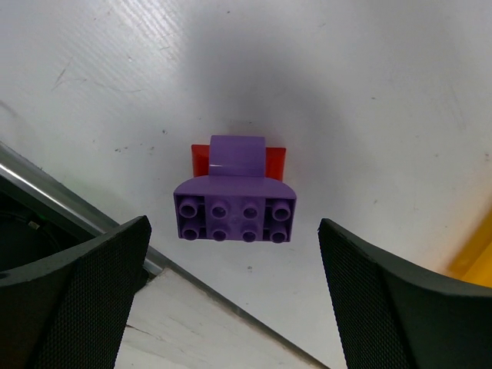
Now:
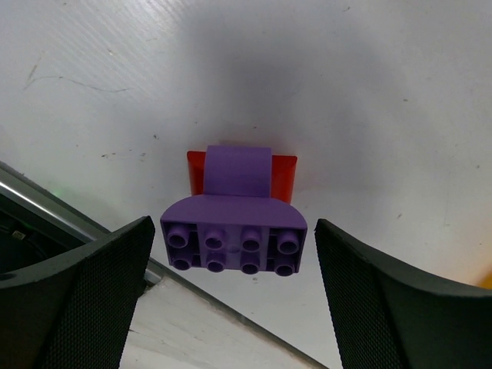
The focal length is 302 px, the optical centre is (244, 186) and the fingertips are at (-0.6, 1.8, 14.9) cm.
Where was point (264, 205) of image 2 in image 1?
[260, 182]
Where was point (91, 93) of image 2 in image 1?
[111, 93]
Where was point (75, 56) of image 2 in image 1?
[99, 62]
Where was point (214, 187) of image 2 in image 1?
[218, 168]
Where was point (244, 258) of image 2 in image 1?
[244, 227]
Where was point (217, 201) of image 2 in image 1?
[220, 180]
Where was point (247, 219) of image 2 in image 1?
[247, 192]
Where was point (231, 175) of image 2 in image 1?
[232, 158]
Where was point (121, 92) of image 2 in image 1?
[136, 92]
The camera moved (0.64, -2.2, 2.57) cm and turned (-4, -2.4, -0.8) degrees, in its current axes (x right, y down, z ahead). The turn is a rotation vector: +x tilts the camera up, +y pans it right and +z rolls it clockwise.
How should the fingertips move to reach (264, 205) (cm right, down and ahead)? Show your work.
In image 1: (260, 182)
Lens distortion: small
With the camera's turn undone = (260, 182) rotated by (4, 2.4, 0.8) degrees = (273, 161)
Parallax in y = 161 - 205 = -44 px
Pixels from centre = 161 - 186 = -25 px
Depth = (focal length * move down - pixels from centre * move ahead) / parallax = (302 * (-2.2) - (-25) * 2.57) / (-44) = (-664.4 - (-64.25)) / (-44) = -600.15 / (-44) = 13.6 cm
Right of the camera = (x - centre x) * depth / focal length = (264 - 244) * 13.6 / 302 = 0.9 cm
Down from the camera = (y - centre y) * depth / focal length = (205 - 186) * 13.6 / 302 = 0.9 cm
Offset = (right, down, depth) - fingertips = (0.9, 0.9, 13.6) - (-0.6, 1.8, 14.9) = (1.5, -0.9, -1.3) cm
Is that point where the fingertips would close? maybe
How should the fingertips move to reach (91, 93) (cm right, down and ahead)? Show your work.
In image 1: (111, 93)
Lens distortion: small
With the camera's turn undone = (111, 93) rotated by (4, 2.4, 0.8) degrees = (124, 69)
Parallax in x = 124 - 91 = 33 px
Pixels from centre = 124 - 244 = -120 px
Depth = (focal length * move right - pixels from centre * move ahead) / parallax = (302 * 0.64 - (-120) * 2.57) / 33 = (193.28 - (-308.4)) / 33 = 501.68 / 33 = 15.2 cm
Right of the camera = (x - centre x) * depth / focal length = (91 - 244) * 15.2 / 302 = -7.7 cm
Down from the camera = (y - centre y) * depth / focal length = (93 - 186) * 15.2 / 302 = -4.7 cm
Offset = (right, down, depth) - fingertips = (-7.7, -4.7, 15.2) - (-0.6, 1.8, 14.9) = (-7.1, -6.5, 0.3) cm
Is that point where the fingertips would close? no
